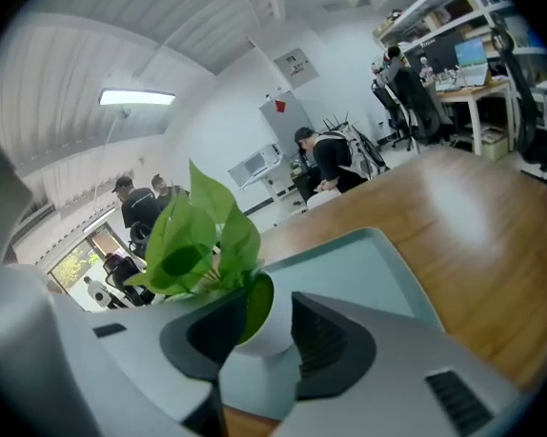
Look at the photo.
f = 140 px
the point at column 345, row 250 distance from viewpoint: 22.7 centimeters
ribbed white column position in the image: no ribbed white column in view
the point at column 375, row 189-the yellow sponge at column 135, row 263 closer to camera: no yellow sponge in view
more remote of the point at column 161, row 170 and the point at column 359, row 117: the point at column 161, row 170
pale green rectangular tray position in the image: column 386, row 269
